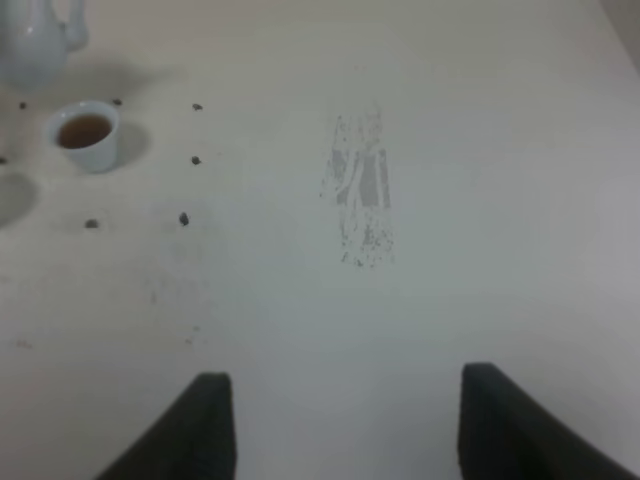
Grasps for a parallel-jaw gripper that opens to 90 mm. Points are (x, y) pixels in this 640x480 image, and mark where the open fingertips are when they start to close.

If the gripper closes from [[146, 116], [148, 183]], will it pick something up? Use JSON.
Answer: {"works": false, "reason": "misses"}

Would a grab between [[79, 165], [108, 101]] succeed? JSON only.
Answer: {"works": false, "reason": "slips"}

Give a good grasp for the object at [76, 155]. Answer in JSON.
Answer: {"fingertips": [[44, 168], [140, 135]]}

